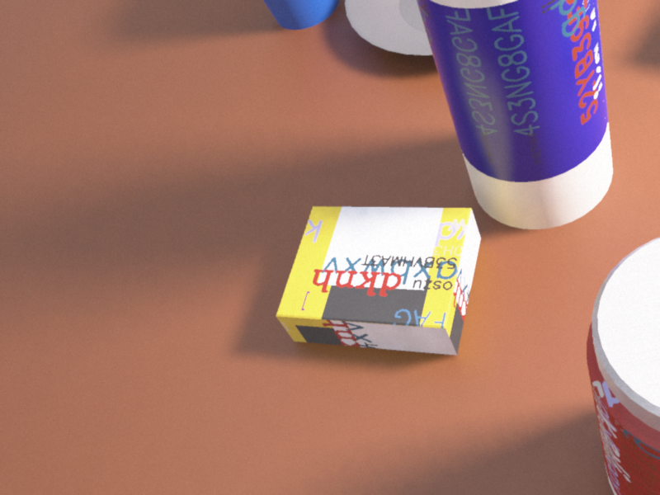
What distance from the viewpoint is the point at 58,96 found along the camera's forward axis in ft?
2.182

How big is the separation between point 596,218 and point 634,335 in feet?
0.609

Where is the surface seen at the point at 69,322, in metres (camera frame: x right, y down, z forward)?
(-0.162, 0.047, 0.513)

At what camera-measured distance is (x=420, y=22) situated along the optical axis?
565 mm

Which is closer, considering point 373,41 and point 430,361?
point 430,361

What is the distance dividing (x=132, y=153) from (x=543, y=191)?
0.308m

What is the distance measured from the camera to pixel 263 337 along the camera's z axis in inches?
18.03

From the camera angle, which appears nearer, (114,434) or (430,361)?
(430,361)

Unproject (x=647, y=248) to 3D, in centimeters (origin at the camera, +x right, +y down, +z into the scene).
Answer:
(10.5, 0.0, 27.4)

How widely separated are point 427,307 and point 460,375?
38 millimetres

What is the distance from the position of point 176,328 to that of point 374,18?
0.834ft

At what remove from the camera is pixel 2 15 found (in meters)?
0.777

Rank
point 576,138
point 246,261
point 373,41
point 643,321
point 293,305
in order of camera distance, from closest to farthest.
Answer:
point 643,321 → point 576,138 → point 293,305 → point 246,261 → point 373,41

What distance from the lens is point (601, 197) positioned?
43.7 cm

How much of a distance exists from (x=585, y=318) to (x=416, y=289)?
0.273 feet

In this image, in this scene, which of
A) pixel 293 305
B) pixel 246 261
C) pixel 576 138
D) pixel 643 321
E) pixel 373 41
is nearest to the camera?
pixel 643 321

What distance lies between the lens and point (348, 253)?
43.6 cm

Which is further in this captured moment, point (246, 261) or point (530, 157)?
point (246, 261)

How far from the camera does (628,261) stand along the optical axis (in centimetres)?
27.3

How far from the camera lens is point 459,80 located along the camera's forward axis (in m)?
0.371

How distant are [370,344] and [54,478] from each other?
0.616 feet

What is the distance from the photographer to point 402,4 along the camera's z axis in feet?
1.915

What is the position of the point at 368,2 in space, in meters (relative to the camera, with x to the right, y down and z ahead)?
(0.027, -0.173, 0.582)
